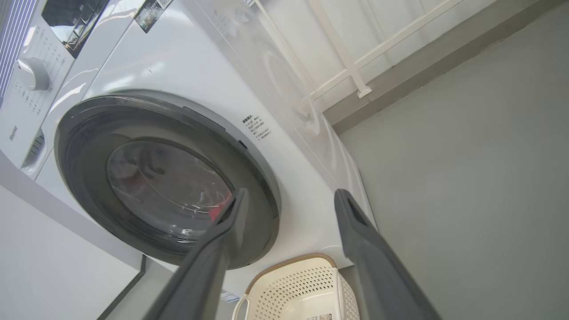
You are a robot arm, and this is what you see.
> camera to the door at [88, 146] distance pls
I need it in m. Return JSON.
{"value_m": 0.412}
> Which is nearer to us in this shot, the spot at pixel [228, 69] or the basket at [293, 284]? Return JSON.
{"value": "spot at pixel [228, 69]"}
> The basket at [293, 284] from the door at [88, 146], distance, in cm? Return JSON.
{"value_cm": 60.5}
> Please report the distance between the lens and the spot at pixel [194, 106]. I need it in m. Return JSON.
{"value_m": 0.363}
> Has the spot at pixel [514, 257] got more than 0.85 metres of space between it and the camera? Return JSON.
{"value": false}
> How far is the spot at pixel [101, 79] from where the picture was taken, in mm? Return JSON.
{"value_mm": 362}
